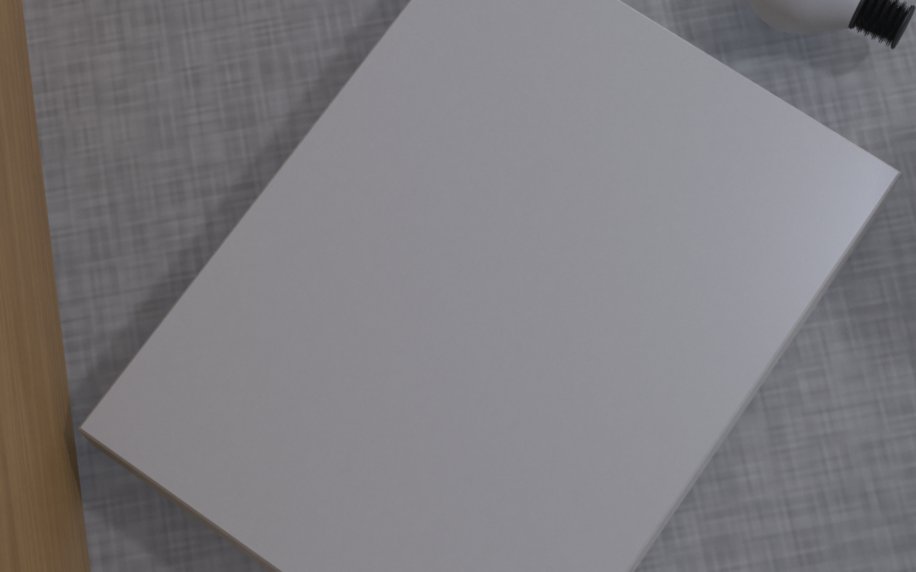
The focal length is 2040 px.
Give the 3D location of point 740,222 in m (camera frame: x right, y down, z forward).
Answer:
(0.092, -0.021, 0.666)

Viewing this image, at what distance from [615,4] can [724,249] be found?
95mm

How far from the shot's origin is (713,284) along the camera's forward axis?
66.0cm

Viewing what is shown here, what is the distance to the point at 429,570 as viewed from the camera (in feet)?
2.085

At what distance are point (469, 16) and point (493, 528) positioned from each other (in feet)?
0.579

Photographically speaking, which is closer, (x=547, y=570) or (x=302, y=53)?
(x=547, y=570)

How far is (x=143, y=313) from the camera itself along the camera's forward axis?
0.691m

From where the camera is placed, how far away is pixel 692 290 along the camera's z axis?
660 mm

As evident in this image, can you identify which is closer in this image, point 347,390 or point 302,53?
point 347,390

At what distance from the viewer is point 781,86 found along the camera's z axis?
0.706 metres

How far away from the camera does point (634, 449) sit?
644mm

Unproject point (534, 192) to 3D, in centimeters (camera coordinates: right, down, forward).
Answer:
(2.5, -3.1, 67.2)

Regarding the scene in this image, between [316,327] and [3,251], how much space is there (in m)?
0.104

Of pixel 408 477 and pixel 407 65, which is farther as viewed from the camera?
pixel 407 65

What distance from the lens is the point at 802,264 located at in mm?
661

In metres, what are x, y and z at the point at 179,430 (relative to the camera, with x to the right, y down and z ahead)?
(-0.089, 0.046, 0.653)

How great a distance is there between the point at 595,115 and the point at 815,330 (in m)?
0.103

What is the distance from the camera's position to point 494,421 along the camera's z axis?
2.130ft

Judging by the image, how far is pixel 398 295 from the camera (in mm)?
663

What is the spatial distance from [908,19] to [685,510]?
0.182 metres

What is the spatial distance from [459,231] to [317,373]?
6.6 cm
